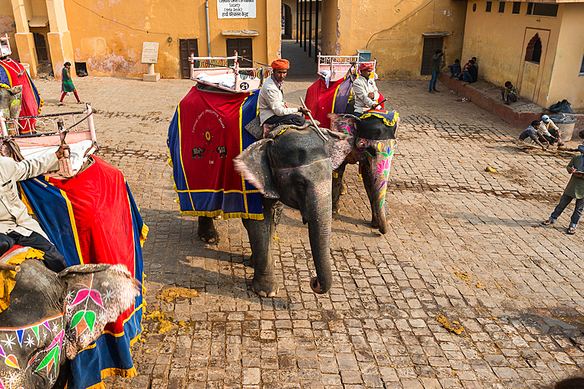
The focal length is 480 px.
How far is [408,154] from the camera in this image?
1245 centimetres

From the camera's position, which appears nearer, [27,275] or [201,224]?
[27,275]

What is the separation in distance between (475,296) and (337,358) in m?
2.31

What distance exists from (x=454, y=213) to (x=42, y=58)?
21.4 m

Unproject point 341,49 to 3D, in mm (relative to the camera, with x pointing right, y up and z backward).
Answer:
(2291, 6775, -22751)

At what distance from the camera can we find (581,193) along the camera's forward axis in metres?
8.40

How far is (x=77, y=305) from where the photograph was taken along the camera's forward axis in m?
3.12

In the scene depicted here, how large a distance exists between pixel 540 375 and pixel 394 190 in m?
5.34

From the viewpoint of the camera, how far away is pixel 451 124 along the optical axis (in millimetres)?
15599

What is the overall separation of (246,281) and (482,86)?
1576 cm

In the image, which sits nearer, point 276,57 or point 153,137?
point 153,137

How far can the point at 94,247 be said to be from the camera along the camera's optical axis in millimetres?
3944

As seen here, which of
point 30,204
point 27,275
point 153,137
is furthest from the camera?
point 153,137

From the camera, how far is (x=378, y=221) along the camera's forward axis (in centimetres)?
823

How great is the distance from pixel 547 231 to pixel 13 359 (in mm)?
8378

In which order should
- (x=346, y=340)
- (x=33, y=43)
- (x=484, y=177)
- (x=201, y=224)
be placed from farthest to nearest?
(x=33, y=43) > (x=484, y=177) > (x=201, y=224) > (x=346, y=340)

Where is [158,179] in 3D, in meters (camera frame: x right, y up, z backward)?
(-2.89, 0.33, -10.27)

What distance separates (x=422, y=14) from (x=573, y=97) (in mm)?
8959

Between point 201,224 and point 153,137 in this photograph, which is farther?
point 153,137

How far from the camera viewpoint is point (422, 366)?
5266mm

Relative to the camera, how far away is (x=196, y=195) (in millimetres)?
6968

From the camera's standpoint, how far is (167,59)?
22.8 m

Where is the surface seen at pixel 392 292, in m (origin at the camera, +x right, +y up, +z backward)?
(1.33, -1.31, -6.59)
